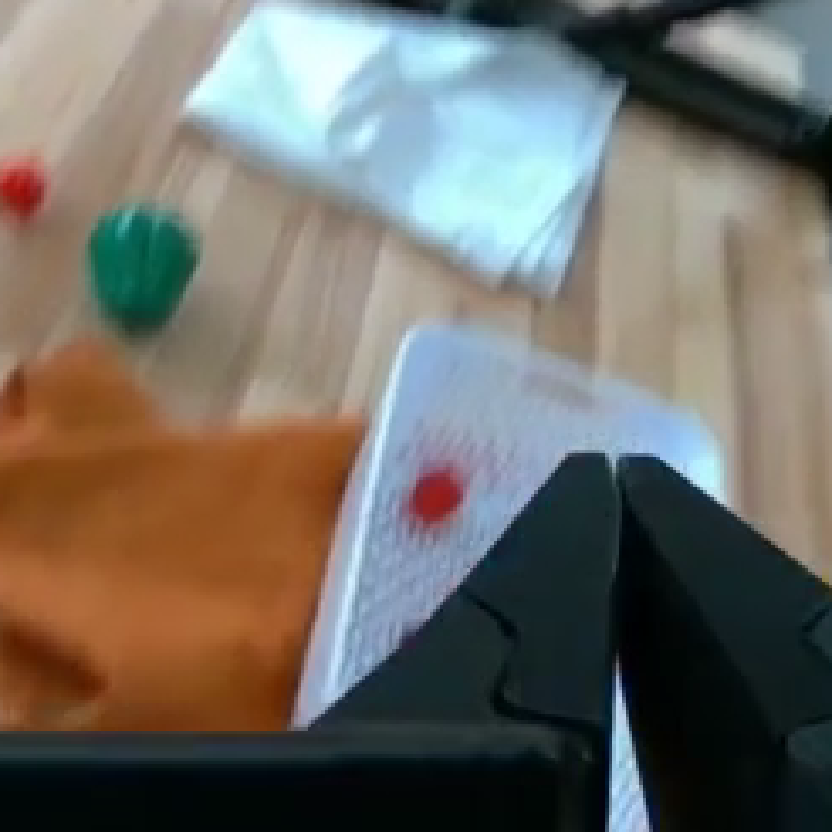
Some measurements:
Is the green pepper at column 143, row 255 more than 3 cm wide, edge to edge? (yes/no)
yes
